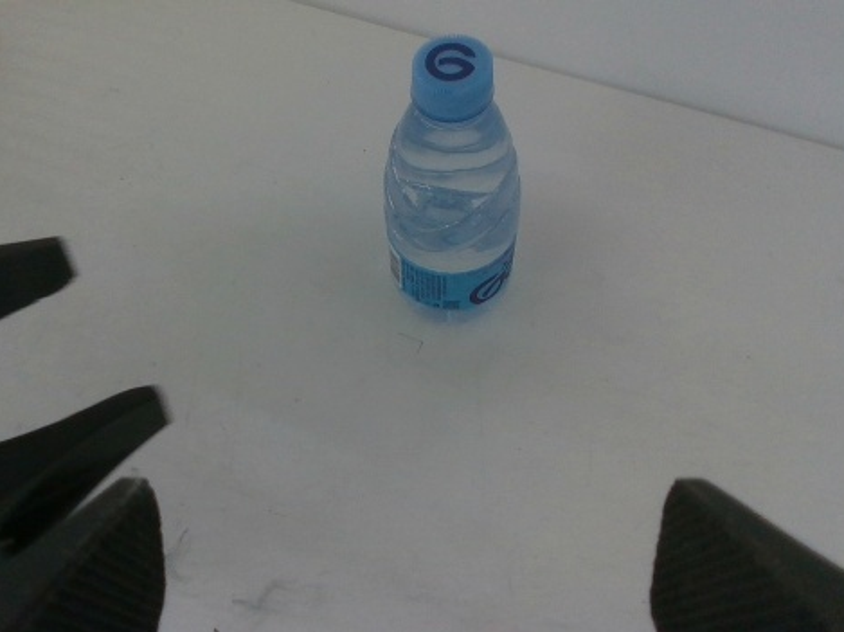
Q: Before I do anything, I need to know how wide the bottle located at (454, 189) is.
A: My estimate is 6.0 centimeters.
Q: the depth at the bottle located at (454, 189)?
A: Close to 35.6 centimeters.
